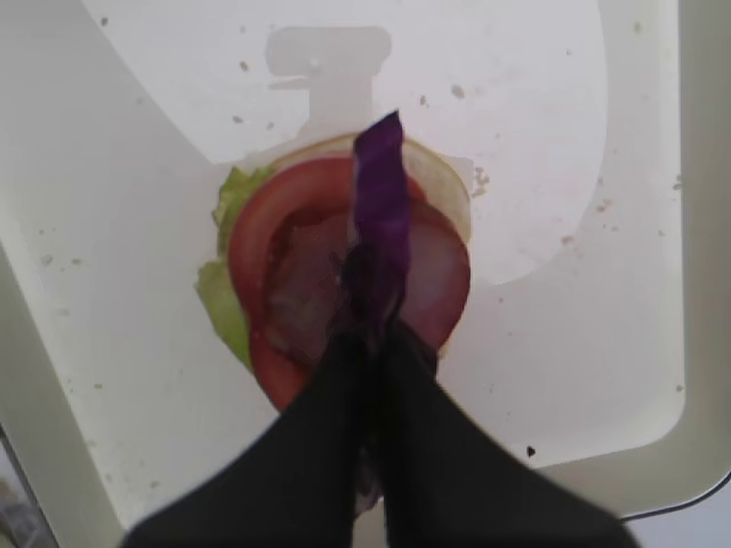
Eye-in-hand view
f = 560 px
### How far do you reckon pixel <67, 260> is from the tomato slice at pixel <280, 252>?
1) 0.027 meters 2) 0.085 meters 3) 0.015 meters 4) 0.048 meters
2)

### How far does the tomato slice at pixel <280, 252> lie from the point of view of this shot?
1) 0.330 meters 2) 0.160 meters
2)

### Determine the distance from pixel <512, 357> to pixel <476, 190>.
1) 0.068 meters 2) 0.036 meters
1)

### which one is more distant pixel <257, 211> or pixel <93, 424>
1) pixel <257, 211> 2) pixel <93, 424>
2)

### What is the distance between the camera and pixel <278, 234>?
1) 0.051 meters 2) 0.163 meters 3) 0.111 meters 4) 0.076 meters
2)

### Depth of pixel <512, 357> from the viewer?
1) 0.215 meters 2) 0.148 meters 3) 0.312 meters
1)

